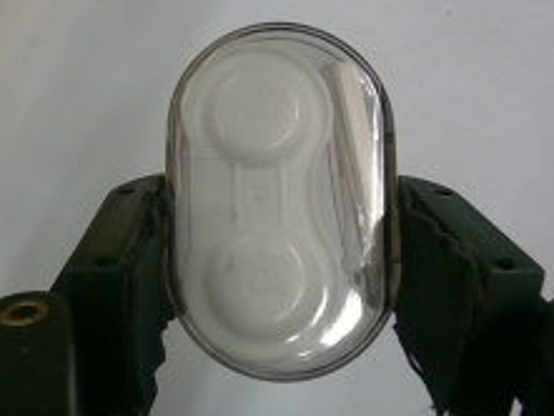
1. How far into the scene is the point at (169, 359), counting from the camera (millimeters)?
Approximately 202 mm
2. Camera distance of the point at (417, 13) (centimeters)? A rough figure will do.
Approximately 26 cm
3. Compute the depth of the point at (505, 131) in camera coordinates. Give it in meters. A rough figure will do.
Approximately 0.24 m
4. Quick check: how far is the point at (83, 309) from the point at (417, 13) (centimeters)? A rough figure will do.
Approximately 23 cm
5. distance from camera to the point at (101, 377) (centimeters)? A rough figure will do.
Approximately 7 cm
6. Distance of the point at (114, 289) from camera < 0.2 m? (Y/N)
Y
